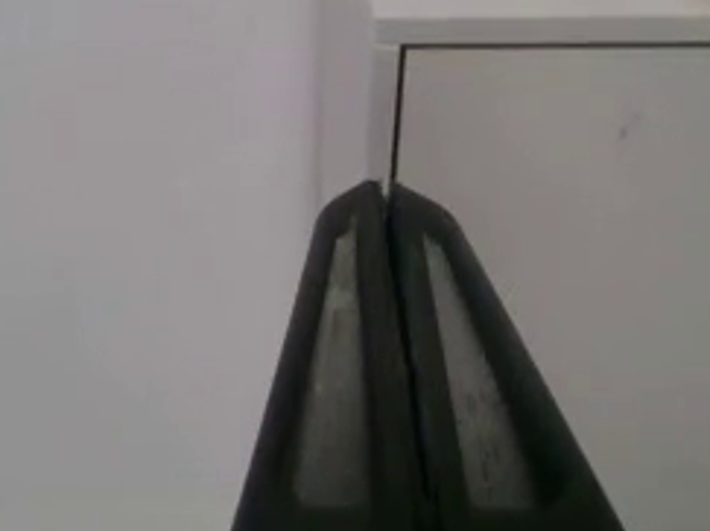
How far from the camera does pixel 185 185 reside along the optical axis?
562 millimetres

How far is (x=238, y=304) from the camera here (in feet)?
2.025

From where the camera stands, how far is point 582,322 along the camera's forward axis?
0.348 metres

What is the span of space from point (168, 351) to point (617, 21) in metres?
0.431

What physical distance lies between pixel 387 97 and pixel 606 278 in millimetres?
110

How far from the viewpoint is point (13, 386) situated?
64.3cm

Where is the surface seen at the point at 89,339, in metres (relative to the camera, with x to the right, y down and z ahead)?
(-0.178, 0.049, 0.625)

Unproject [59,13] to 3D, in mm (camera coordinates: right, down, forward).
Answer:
(-157, -134, 496)

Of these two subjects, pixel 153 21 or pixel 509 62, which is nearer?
pixel 509 62

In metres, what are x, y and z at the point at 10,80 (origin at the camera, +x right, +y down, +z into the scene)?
(-0.191, -0.102, 0.514)

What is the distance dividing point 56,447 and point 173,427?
87 mm

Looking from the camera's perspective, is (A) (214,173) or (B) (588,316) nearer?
(B) (588,316)

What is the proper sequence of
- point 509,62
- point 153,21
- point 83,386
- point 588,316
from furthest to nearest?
point 83,386 → point 153,21 → point 588,316 → point 509,62

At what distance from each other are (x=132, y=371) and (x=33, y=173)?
0.163m

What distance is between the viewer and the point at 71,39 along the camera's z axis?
505mm

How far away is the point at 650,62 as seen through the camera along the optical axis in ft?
0.944

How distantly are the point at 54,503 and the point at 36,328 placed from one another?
175mm

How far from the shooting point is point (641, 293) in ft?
1.126

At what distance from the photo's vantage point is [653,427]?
390 millimetres

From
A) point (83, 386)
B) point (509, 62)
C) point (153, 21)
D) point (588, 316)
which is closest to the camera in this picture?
point (509, 62)

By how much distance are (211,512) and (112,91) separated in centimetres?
36.1

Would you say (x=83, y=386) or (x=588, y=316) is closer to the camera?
(x=588, y=316)

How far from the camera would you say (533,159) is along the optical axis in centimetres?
30.1
